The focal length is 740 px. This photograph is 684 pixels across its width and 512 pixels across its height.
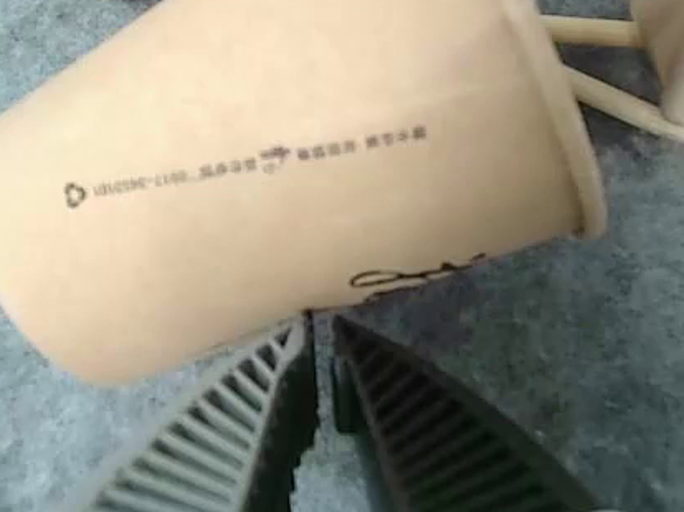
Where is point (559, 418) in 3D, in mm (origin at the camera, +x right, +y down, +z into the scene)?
(40, 30, 138)

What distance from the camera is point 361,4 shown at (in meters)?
0.09

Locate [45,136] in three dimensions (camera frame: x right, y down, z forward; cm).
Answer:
(-4.5, -1.8, 11.5)

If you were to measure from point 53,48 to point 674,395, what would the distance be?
0.15 m

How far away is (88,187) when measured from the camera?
0.363 feet

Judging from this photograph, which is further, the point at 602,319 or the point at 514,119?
the point at 602,319

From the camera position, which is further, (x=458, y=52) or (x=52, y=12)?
(x=52, y=12)

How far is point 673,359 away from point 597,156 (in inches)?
1.64

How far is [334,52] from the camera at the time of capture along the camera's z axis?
0.10 m

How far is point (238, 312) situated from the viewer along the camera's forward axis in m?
0.12

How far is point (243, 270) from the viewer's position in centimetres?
11.1

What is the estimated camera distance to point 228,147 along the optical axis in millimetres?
102

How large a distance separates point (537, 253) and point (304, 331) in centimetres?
5.2

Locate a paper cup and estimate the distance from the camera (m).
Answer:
(280, 147), 0.100 m

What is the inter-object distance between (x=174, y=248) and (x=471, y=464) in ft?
0.17

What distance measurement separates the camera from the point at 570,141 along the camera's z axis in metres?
0.09

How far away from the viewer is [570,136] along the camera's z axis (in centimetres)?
8.9

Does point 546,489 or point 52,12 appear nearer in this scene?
point 546,489
